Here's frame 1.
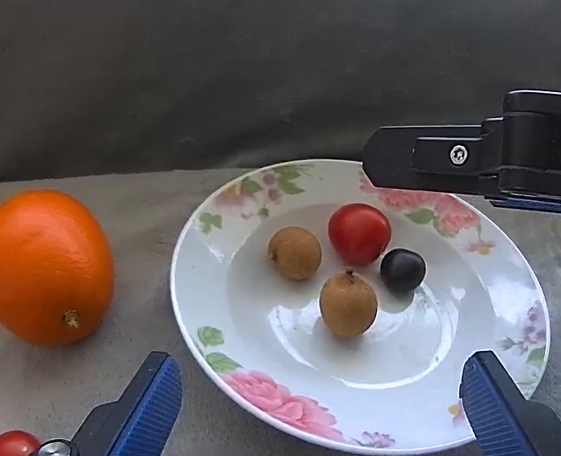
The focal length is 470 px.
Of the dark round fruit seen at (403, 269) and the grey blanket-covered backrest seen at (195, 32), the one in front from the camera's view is the dark round fruit.
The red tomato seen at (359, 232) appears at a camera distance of 24 cm.
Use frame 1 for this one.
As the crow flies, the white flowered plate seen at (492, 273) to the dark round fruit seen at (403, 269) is 5 cm.
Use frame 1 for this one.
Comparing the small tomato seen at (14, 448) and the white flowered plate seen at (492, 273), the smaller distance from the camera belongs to the small tomato.
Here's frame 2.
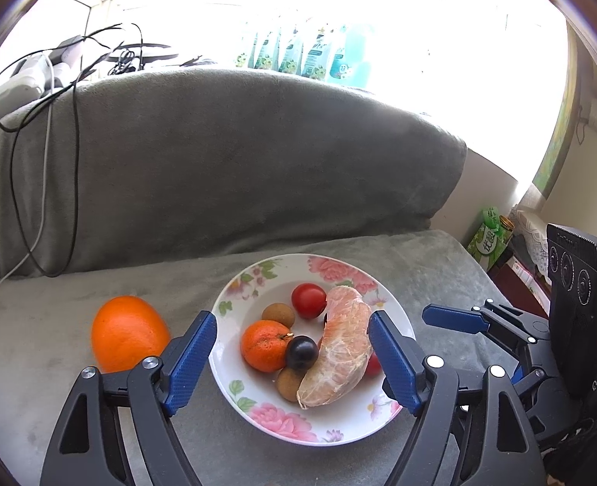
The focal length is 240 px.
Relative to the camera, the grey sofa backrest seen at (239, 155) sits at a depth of 21 cm.
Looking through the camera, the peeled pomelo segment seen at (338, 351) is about 14 cm away.
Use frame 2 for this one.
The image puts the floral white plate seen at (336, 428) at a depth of 12 cm.
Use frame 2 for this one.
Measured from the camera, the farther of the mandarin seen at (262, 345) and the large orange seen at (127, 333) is the mandarin.
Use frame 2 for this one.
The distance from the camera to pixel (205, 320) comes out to 10 cm.
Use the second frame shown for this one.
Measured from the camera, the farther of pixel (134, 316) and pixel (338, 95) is pixel (338, 95).
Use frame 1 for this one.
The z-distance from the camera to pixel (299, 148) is 34 cm.
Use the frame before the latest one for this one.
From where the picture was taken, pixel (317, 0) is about 27 cm away.
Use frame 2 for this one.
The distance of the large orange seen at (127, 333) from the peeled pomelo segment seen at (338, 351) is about 14 cm.
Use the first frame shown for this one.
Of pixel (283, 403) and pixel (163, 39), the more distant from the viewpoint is pixel (163, 39).
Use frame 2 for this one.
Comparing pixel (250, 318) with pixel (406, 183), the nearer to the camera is pixel (250, 318).
